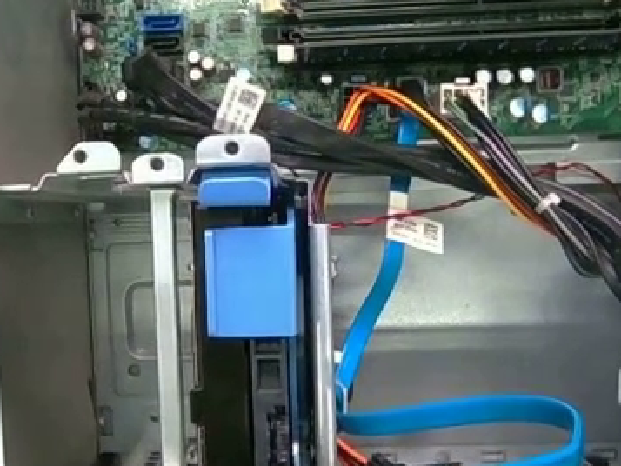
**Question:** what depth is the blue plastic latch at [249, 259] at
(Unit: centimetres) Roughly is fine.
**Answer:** 16 centimetres

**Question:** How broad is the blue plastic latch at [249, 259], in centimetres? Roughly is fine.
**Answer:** 2 centimetres

